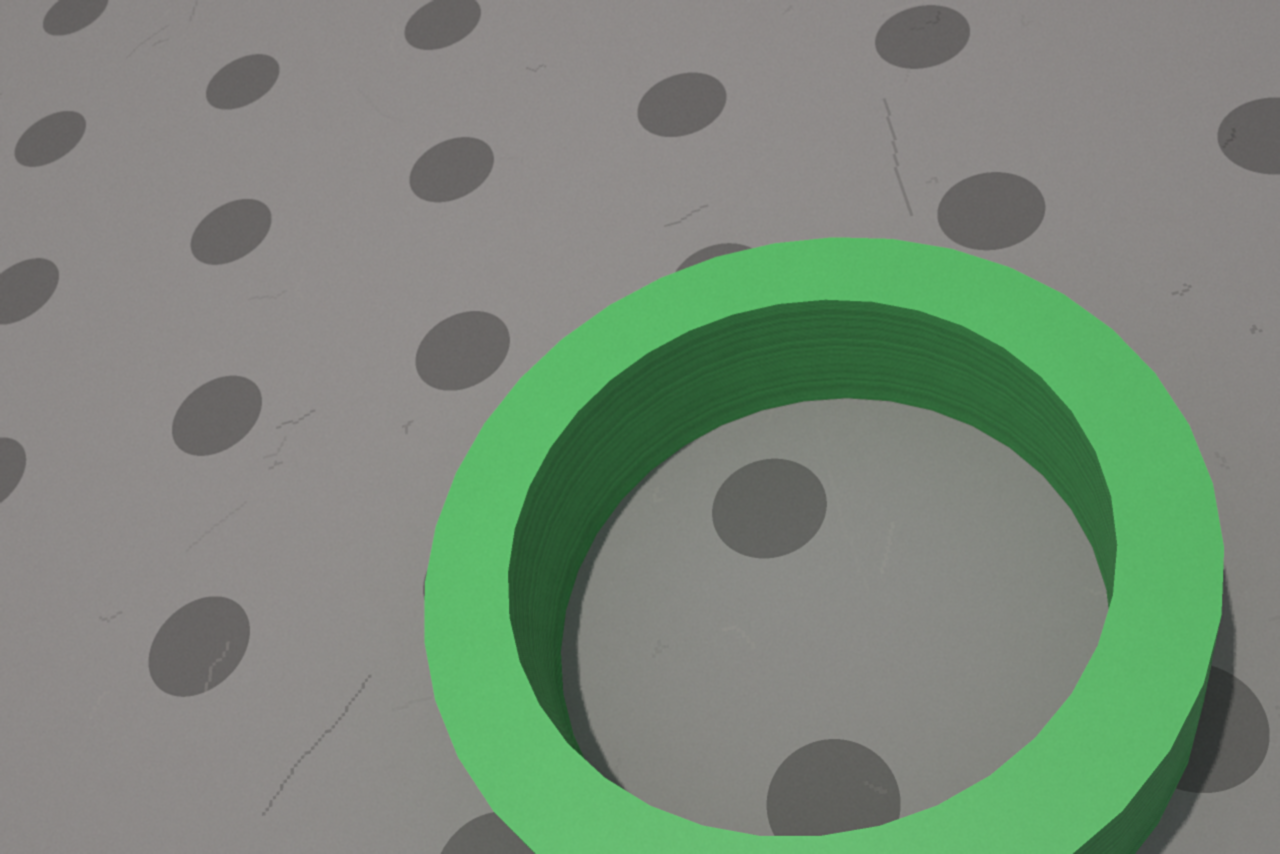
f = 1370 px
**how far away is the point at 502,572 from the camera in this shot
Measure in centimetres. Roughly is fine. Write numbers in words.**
eighteen centimetres

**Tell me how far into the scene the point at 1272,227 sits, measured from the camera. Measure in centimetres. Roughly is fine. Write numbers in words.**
twenty-one centimetres

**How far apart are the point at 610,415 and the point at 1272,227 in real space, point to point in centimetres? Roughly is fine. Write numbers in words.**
eleven centimetres

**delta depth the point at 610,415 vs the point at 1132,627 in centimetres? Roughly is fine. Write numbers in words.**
four centimetres

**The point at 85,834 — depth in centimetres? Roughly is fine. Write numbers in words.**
twenty centimetres

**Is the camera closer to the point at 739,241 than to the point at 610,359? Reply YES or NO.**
NO

